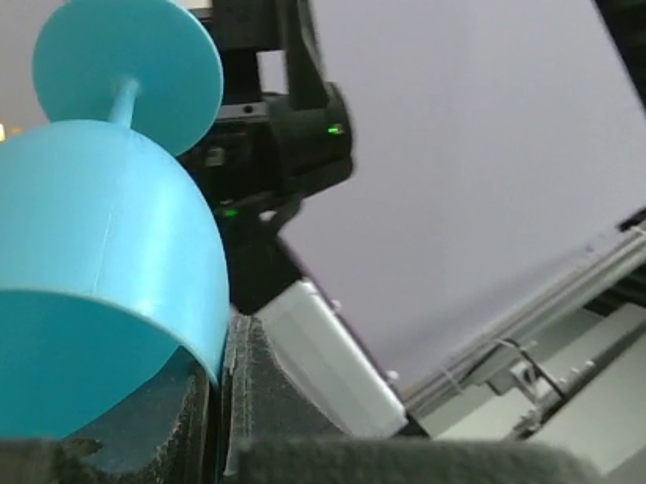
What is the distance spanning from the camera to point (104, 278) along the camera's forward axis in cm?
10.3

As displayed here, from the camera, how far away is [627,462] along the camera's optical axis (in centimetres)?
265.5

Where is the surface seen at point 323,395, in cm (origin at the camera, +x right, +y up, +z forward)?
(-0.1, -12.6, 50.9)

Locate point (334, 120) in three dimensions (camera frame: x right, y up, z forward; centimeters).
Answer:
(0.7, 8.4, 43.0)

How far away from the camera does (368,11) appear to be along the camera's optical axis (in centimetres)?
75.6

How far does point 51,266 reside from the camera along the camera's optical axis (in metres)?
0.101

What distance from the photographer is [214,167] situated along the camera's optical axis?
0.405m

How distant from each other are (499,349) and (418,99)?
34.2 cm

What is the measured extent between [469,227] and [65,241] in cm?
77.0

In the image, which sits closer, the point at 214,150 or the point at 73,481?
the point at 73,481

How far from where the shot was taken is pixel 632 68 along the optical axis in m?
2.599

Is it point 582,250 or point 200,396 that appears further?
point 582,250

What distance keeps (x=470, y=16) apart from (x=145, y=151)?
726 millimetres

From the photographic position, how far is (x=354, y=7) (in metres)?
0.752

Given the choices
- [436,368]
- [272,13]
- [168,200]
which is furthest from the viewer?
[436,368]

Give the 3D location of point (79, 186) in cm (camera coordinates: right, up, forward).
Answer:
(-4.9, 1.1, 12.0)

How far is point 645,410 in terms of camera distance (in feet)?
9.360

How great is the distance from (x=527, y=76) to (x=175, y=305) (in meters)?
0.793

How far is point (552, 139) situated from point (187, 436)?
841 millimetres

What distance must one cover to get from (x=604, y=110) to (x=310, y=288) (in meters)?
0.582

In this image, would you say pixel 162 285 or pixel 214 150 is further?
pixel 214 150

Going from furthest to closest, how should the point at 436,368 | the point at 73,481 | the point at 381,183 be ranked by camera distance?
the point at 436,368, the point at 381,183, the point at 73,481

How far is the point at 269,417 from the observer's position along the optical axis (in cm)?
8.4
